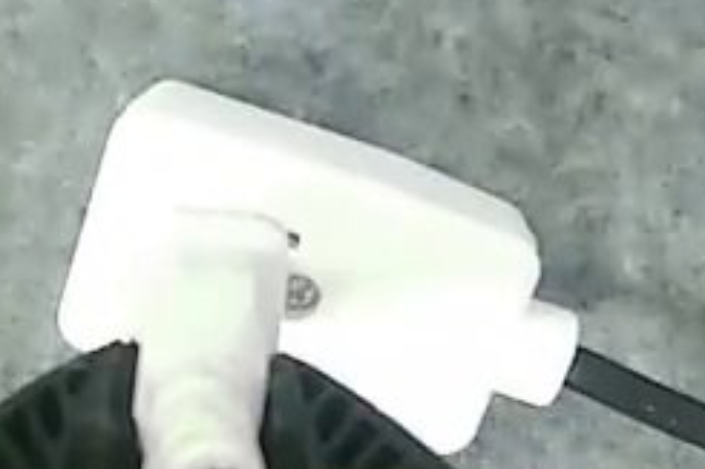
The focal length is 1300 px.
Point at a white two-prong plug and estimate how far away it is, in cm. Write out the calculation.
Position in the image: (205, 320)
Edges: (140, 376), (263, 389)
Span in the image = √((263 − 140)² + (389 − 376)²) = 124 px
Real span ≈ 1.2 cm
Distance = focal length × real span ÷ span in the image = 1300 × 1.2 ÷ 124 = 12.6 cm
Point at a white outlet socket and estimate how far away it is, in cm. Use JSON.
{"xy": [340, 251], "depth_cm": 14.6}
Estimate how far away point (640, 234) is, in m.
0.158
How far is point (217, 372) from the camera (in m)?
0.126
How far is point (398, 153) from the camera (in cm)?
15.6
